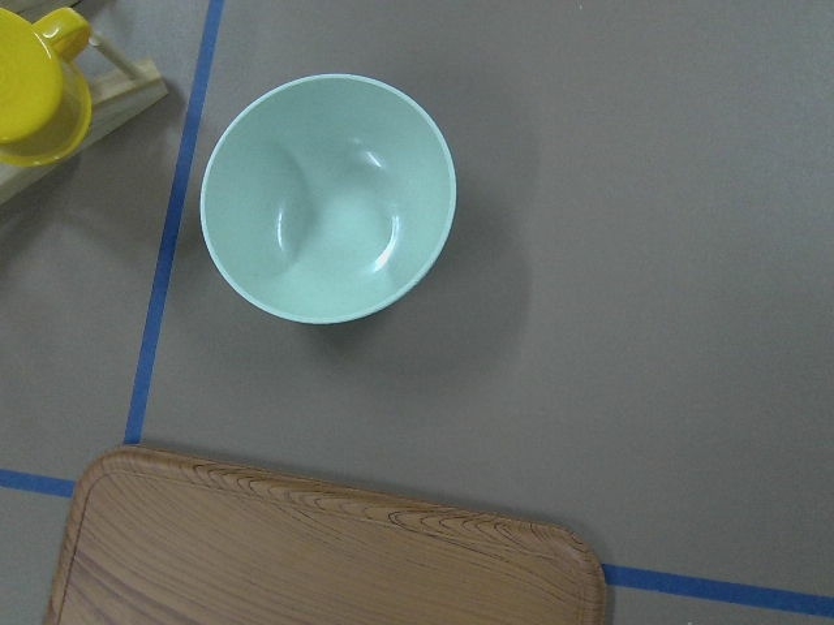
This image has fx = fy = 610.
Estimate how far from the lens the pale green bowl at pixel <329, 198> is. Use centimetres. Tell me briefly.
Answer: Estimated at 36.5 cm.
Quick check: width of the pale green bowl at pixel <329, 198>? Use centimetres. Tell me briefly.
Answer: I'd estimate 13.4 cm.
